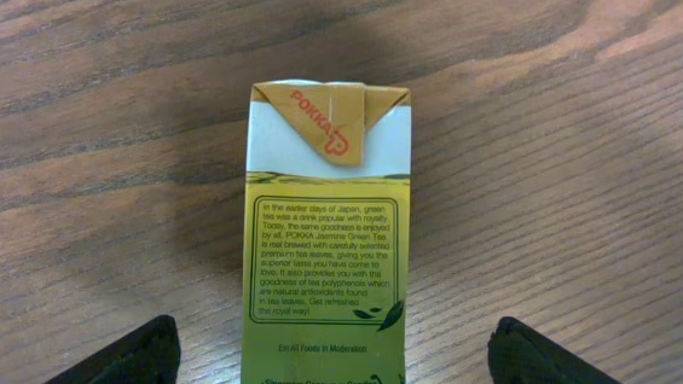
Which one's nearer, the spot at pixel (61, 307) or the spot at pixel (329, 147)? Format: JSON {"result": "spot at pixel (329, 147)"}
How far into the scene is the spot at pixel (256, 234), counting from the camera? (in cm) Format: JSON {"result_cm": 8.6}
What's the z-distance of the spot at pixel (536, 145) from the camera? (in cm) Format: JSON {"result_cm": 15.4}
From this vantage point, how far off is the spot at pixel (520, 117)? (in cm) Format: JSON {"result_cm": 15.4}
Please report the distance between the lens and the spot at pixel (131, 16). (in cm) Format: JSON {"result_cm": 14.1}
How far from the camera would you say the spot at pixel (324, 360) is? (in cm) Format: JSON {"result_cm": 8.5}
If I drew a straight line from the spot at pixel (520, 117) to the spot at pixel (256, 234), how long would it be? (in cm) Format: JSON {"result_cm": 11.8}
